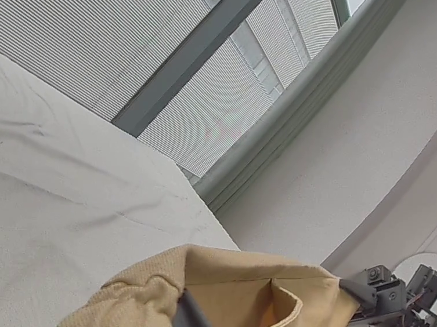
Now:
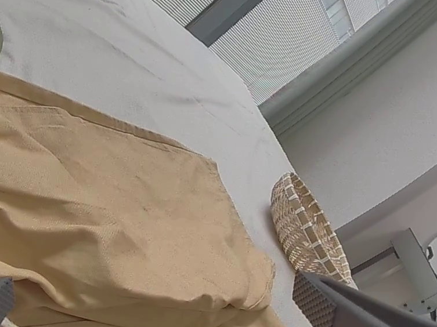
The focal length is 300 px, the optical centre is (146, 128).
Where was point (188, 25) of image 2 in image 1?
[120, 113]
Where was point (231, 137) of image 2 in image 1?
[160, 241]
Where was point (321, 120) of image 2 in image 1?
[258, 186]
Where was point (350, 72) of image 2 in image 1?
[278, 136]
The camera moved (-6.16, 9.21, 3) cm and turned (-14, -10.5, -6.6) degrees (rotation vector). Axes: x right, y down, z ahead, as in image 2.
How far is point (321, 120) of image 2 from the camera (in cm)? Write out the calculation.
In image 1: (258, 186)
Lens distortion: too large to triangulate
Depth ≈ 190.5 cm
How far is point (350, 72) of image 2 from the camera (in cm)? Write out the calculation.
In image 1: (278, 136)
Lens distortion: too large to triangulate
Depth ≈ 170.0 cm
